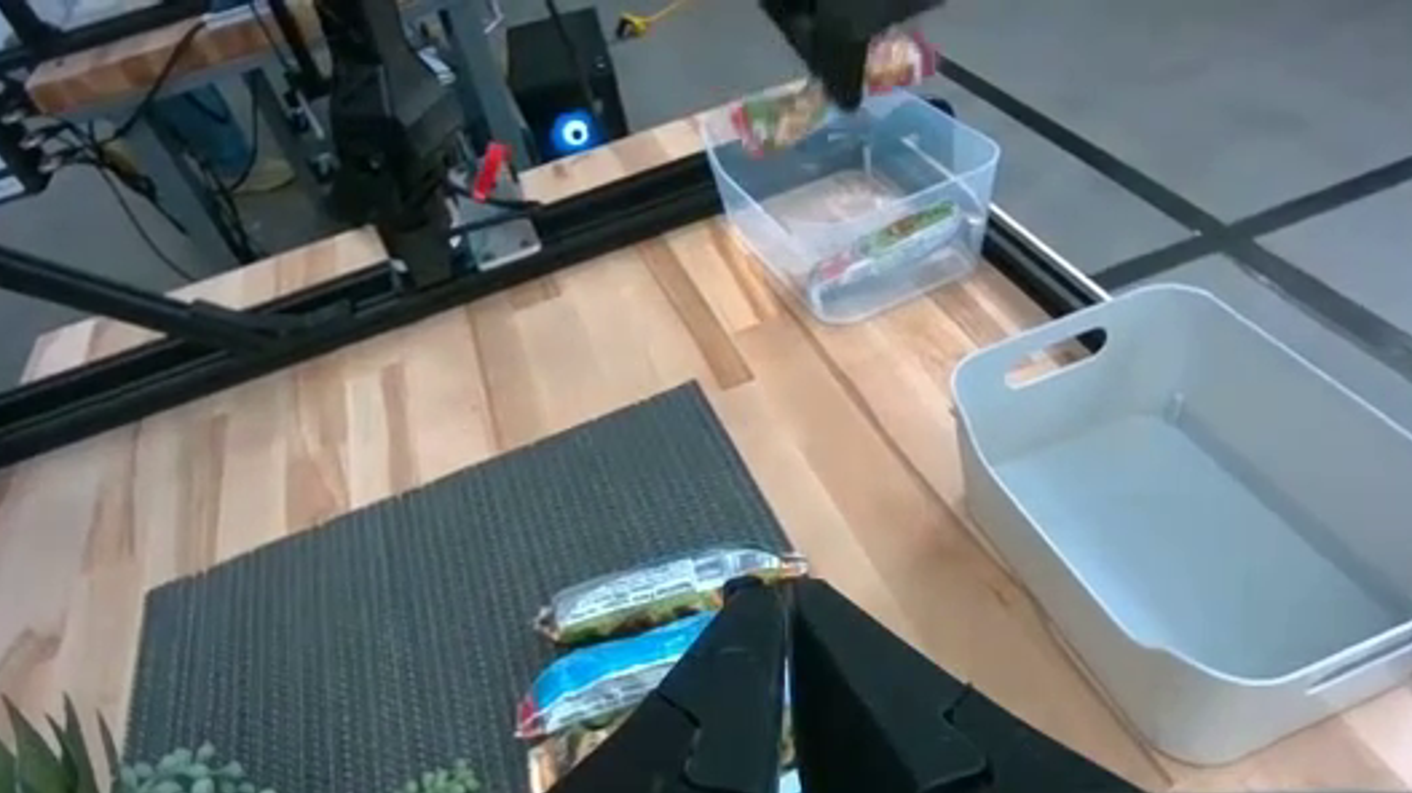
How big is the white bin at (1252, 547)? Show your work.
Actual size ≈ 20.2 cm
Opposite edges: (1080, 314), (1384, 689)
Size in pixels = √((1384 − 1080)² + (689 − 314)²) = 483 px
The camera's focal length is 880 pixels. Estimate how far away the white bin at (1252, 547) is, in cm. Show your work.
Depth = focal length × actual size / size in pixels = 880 × 20.2 / 483 = 36.8 cm
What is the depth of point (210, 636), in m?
0.49
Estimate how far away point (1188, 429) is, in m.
0.45
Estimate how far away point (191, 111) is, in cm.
163.9
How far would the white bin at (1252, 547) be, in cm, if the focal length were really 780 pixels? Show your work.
Depth = focal length × actual size / size in pixels = 780 × 20.2 / 483 = 32.6 cm
